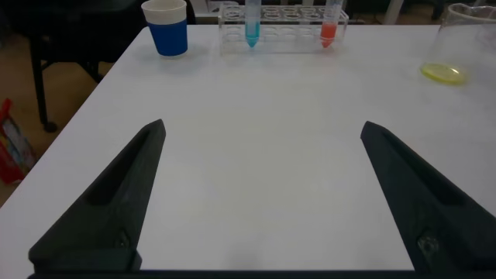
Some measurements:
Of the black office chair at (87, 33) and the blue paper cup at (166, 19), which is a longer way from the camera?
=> the black office chair
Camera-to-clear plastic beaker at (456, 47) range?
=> 0.378 m
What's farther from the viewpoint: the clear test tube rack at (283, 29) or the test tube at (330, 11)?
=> the clear test tube rack
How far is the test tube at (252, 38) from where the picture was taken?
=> 0.478 m
